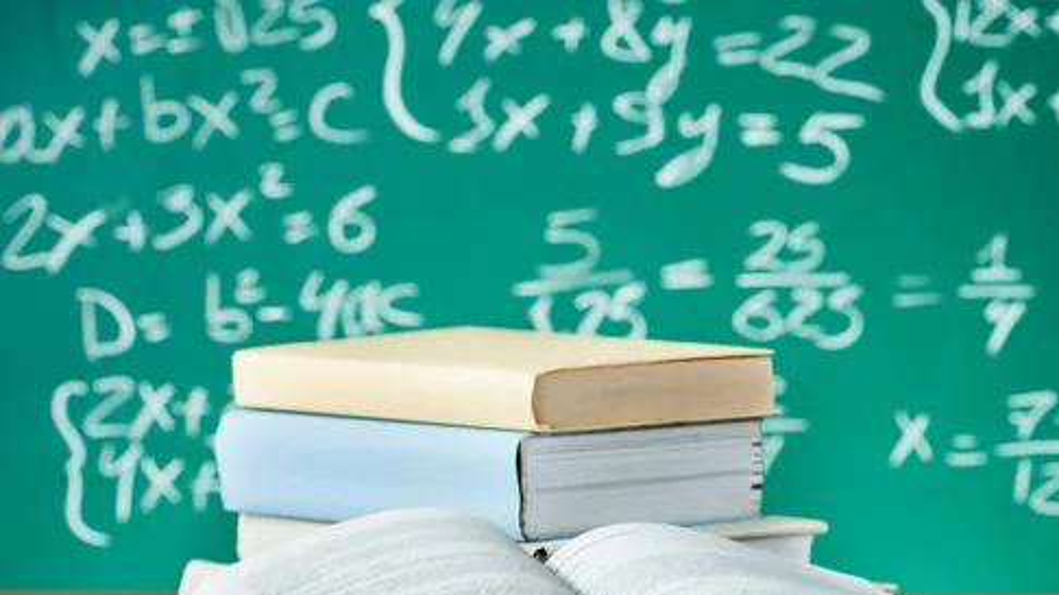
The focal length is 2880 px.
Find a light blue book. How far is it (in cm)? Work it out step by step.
Position in the image: (489, 471)
Endpoints: (218, 463), (759, 480)
Span in the image = √((759 − 218)² + (480 − 463)²) = 541 px
Physical span ≈ 21.5 cm
Depth = focal length × physical span / span in the image = 2880 × 21.5 / 541 = 114.5 cm
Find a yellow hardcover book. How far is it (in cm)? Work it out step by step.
Position in the image: (510, 380)
Endpoints: (236, 375), (772, 384)
Span in the image = √((772 − 236)² + (384 − 375)²) = 536 px
Physical span ≈ 21.3 cm
Depth = focal length × physical span / span in the image = 2880 × 21.3 / 536 = 114.4 cm
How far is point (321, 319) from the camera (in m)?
1.34
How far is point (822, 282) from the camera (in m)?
1.34
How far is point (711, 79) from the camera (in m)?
1.33
